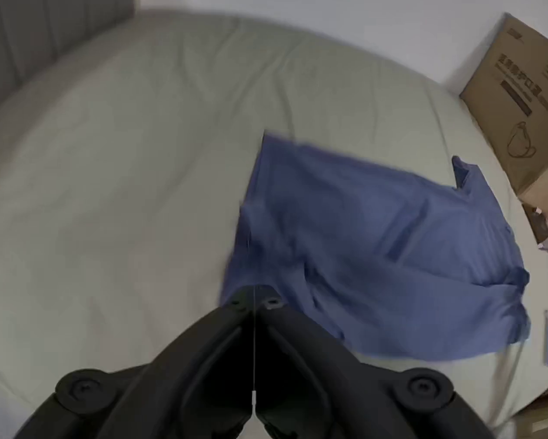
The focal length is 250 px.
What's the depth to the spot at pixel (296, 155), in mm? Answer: 401 mm from the camera.
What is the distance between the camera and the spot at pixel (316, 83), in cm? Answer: Approximately 57 cm.
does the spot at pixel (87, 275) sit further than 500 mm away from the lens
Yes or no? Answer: no
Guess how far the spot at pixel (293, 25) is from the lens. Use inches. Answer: Approximately 30 in.
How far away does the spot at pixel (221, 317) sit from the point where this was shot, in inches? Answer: Estimated at 3 in.
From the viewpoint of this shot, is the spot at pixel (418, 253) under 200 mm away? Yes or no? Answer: no
